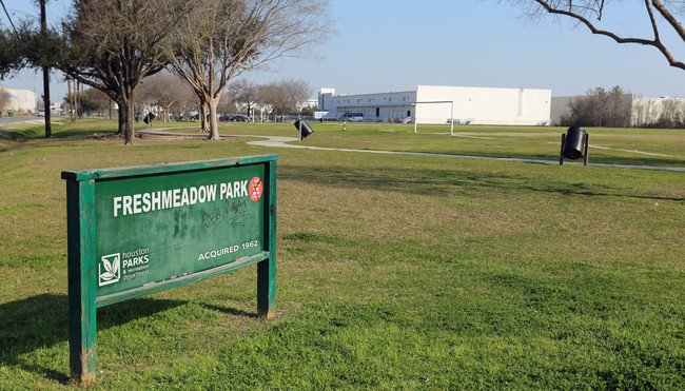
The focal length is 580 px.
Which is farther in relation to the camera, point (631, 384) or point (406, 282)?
point (406, 282)

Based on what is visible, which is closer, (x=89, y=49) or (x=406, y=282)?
(x=406, y=282)

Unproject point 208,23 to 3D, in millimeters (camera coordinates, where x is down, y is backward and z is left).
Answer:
(-8963, -30344, 7011)

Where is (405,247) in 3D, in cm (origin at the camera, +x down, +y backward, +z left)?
(66, -746, -80)

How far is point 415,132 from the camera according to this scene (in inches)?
1950

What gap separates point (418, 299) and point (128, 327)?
2.44m

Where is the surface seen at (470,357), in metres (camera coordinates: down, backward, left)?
(1.09, -3.89, -0.86)

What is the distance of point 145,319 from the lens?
180 inches

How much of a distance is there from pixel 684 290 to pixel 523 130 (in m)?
64.2

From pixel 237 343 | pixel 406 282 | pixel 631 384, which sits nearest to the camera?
pixel 631 384

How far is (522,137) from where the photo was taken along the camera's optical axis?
43.7 metres

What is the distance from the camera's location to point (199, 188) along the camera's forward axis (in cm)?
391

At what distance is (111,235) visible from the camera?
11.0 ft

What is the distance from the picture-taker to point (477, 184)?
1409 centimetres

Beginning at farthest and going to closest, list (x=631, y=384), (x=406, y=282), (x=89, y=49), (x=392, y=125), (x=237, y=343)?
1. (x=392, y=125)
2. (x=89, y=49)
3. (x=406, y=282)
4. (x=237, y=343)
5. (x=631, y=384)

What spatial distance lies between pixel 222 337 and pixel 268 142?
27.3m

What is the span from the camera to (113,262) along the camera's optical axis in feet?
11.1

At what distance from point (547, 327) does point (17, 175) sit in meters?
15.4

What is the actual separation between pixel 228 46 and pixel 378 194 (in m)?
26.1

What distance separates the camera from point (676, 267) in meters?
6.47

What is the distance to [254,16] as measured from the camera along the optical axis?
108 ft

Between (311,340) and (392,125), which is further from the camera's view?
(392,125)

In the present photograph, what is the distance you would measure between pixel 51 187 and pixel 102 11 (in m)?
17.3
